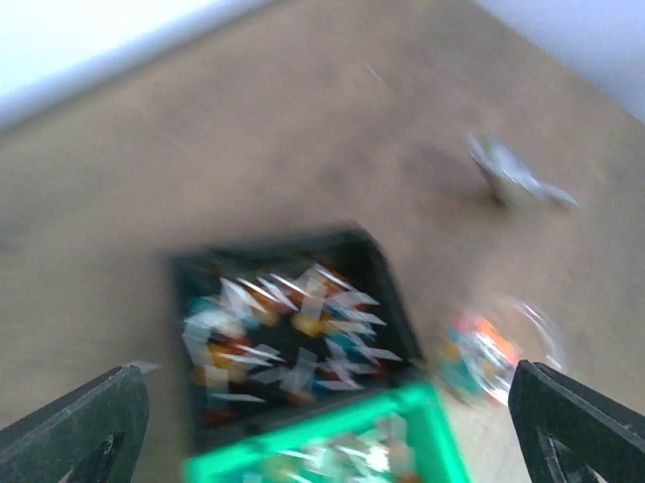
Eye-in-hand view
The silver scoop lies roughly 16.2in from the fingertips.
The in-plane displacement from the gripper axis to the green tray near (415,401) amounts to 2.2in to the right and 4.8in down.
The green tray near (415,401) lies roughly 6.8in from the fingertips.
